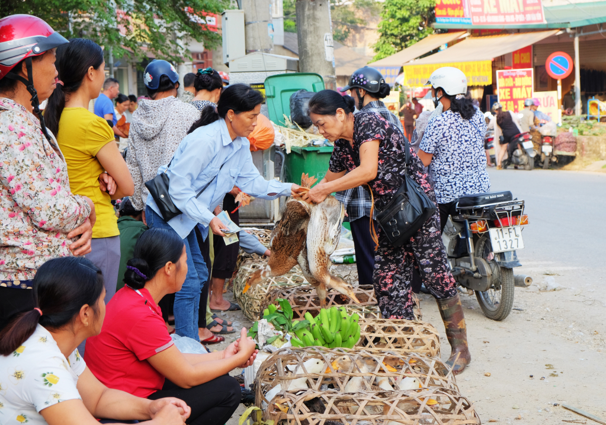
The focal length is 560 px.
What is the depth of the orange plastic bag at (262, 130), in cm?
573.4
